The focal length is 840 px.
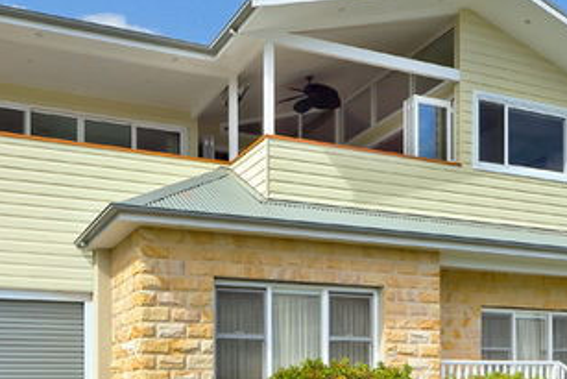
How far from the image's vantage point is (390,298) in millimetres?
12373

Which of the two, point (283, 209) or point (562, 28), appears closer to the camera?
point (283, 209)

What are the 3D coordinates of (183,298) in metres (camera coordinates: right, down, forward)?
(-1.32, 1.44, 11.03)

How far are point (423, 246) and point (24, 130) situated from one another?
764 cm

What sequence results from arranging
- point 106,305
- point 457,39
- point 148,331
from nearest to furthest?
1. point 148,331
2. point 106,305
3. point 457,39

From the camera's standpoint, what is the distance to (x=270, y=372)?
11.6 meters

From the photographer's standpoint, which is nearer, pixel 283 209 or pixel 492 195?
pixel 283 209

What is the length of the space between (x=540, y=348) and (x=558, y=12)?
595cm

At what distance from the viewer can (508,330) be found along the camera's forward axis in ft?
47.0

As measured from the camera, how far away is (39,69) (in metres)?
14.7

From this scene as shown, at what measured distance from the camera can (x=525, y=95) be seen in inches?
621

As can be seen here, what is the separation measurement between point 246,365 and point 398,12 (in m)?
6.89

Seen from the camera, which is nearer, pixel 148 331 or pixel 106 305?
pixel 148 331

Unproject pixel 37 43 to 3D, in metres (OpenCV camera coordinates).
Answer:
(-3.92, -2.32, 13.62)

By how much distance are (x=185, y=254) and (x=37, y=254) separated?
2853 mm

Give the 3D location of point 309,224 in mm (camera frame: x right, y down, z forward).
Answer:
(350, 481, 11398)

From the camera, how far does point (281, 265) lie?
11734 millimetres

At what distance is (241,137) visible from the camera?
18.9 m

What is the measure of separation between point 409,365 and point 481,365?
1.51 metres

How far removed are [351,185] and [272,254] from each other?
101 inches

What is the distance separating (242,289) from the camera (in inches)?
459

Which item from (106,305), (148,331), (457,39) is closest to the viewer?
(148,331)

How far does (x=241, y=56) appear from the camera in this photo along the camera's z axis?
14371 mm
